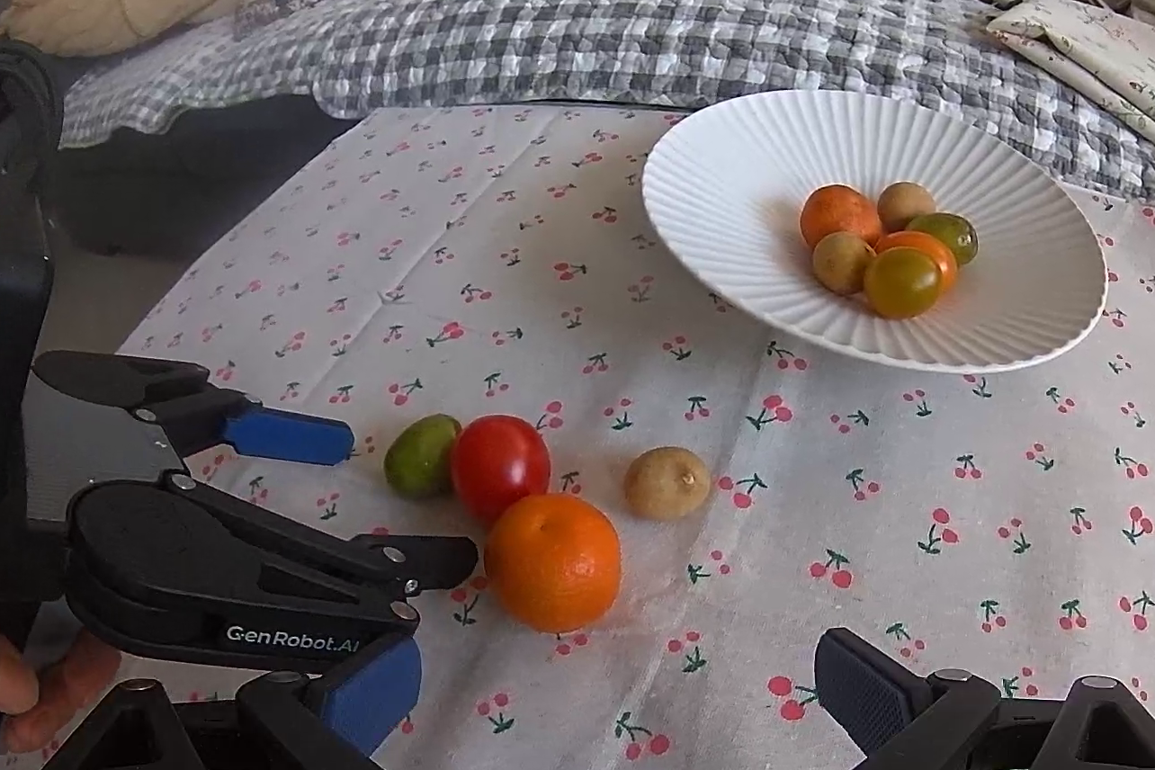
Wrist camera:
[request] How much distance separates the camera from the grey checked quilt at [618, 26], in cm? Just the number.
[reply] 40.5
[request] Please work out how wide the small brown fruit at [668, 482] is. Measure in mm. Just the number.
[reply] 30
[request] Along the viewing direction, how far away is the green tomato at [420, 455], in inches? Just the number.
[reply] 9.4
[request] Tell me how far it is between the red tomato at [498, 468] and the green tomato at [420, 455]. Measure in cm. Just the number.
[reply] 3.7
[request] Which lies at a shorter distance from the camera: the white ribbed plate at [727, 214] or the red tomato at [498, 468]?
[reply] red tomato
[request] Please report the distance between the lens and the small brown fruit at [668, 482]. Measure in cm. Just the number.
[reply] 21.9
